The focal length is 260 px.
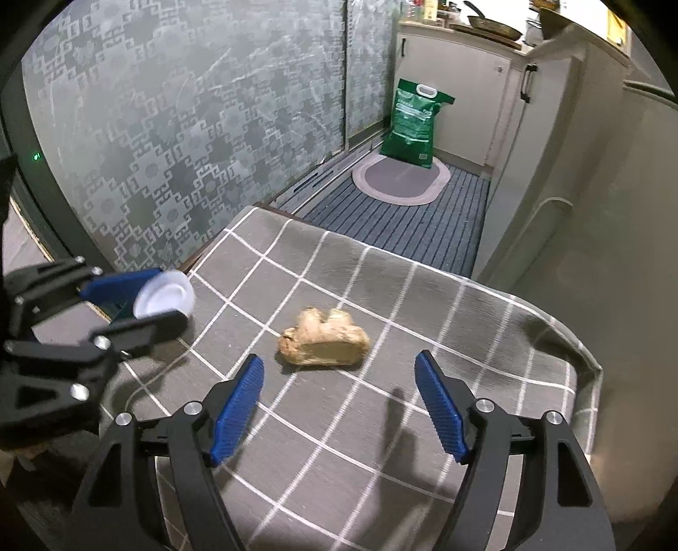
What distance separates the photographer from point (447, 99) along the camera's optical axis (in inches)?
35.62

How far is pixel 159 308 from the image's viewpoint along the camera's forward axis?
127mm

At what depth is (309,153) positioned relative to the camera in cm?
78.4

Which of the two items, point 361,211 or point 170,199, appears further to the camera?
point 361,211

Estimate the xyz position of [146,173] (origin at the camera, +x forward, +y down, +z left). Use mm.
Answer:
(357, -211, 361)

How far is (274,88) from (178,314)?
655mm

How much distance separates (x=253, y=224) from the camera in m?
0.186

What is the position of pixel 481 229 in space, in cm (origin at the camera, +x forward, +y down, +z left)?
(88.0, -21.6, -55.2)

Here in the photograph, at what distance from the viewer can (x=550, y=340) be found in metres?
0.119

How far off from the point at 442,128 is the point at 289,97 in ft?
2.794

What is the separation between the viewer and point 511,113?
0.782 m

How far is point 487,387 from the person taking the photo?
12.6 centimetres

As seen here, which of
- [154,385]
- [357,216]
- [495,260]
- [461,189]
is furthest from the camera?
[461,189]

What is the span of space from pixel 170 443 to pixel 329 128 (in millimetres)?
970

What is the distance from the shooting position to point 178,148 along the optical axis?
0.390m

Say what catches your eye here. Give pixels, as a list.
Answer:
- patterned frosted glass door [191, 127]

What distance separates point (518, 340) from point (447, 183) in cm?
113.8

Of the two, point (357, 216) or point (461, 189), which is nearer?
point (357, 216)
